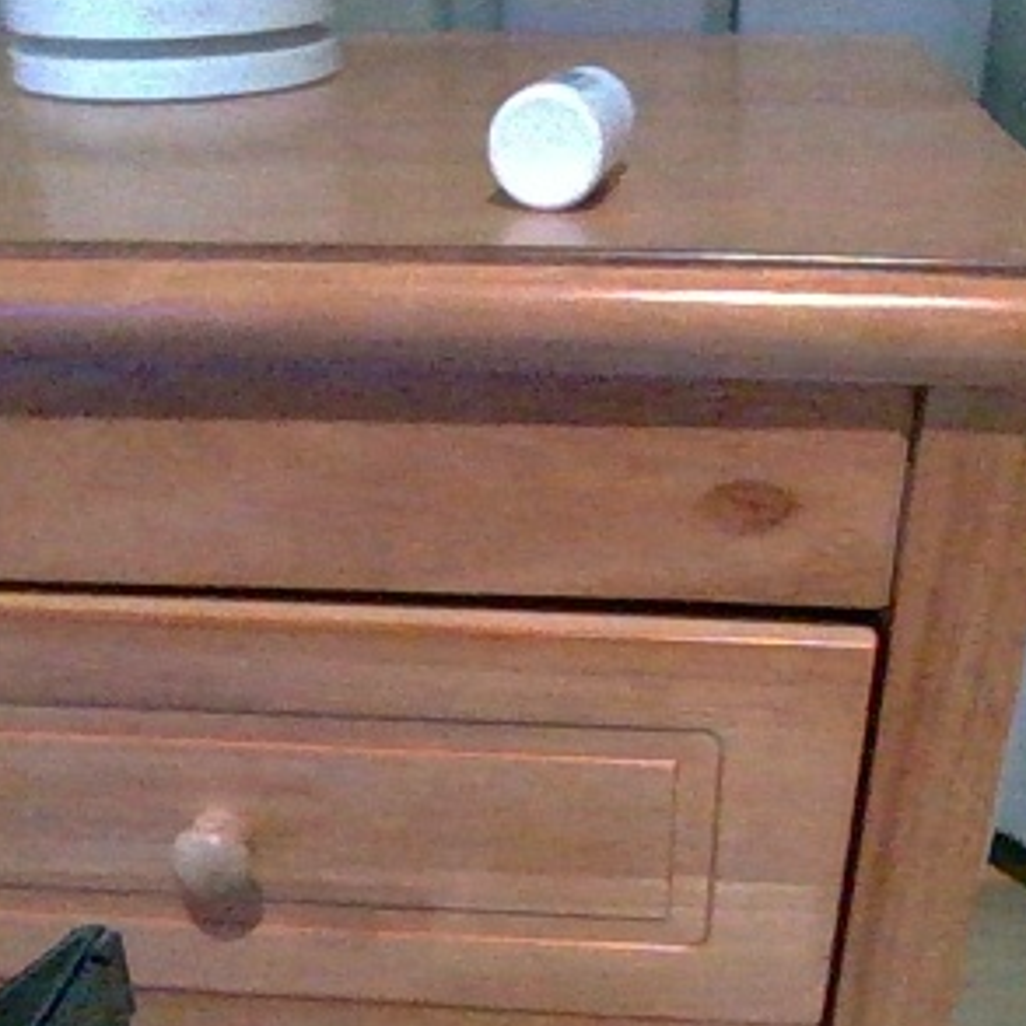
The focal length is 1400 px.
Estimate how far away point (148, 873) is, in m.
0.446
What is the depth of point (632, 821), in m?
0.420
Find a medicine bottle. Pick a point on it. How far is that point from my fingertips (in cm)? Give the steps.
Where the fingertips would meet: at (685, 981), depth ≈ 10.0 cm
Medicine bottle: at (565, 134), depth ≈ 35.4 cm
Forward = object depth - fingertip depth = 35.4 - 10.0 = 25.4 cm
Right of the fingertips ≈ -1.0 cm
Down from the fingertips ≈ -15.8 cm
Straight-line distance = sqrt(forward^2 + right^2 + down^2) = sqrt(25.4^2 + (-1.0)^2 + (-15.8)^2) = 29.9 cm
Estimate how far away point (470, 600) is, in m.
0.394
